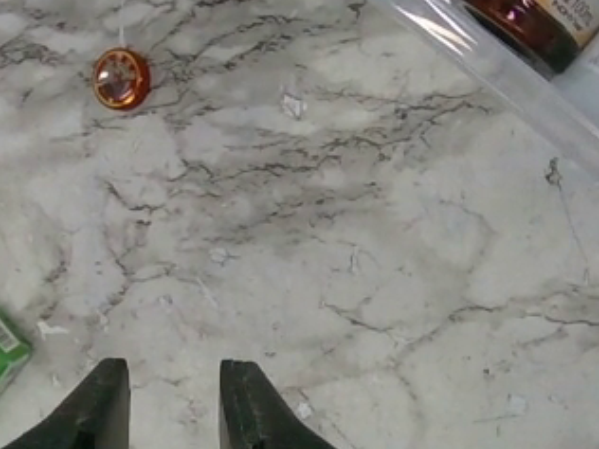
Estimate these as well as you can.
Query: Can you tell me which is farther away, the point at (107, 133) or the point at (526, 188)?
(A) the point at (107, 133) (B) the point at (526, 188)
Result: (A)
Query: Is the point at (453, 71) less than 7.3 in from the camera?
(A) Yes (B) No
Result: (B)
Query: Find the distance between the point at (510, 425) and the camera.
(A) 21.0 in (B) 11.1 in
Result: (B)
Query: What distance is the point at (213, 268) from the camera at?
(A) 23.4 in (B) 6.6 in (C) 43.9 in (D) 12.4 in
Result: (D)
Query: please estimate depth for the point at (372, 266)
(A) 11.6 in (B) 22.4 in (C) 6.0 in
Result: (A)
